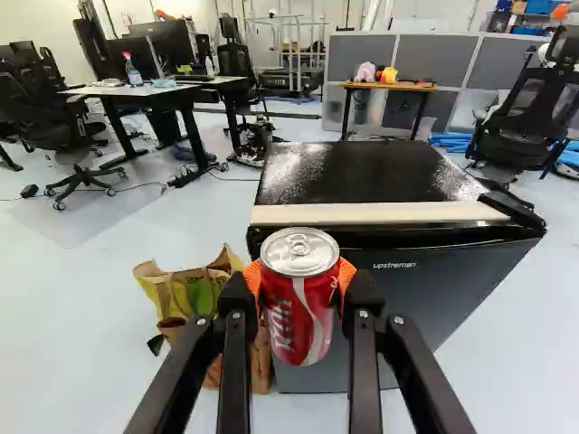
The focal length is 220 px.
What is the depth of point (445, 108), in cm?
274.4
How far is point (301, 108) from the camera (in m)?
4.546
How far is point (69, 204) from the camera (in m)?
1.885
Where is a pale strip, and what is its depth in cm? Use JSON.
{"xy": [380, 213], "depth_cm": 36.2}
